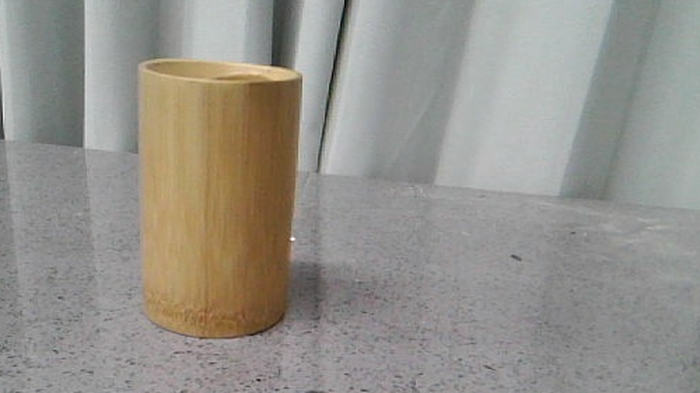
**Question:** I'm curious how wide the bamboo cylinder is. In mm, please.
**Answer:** approximately 76 mm

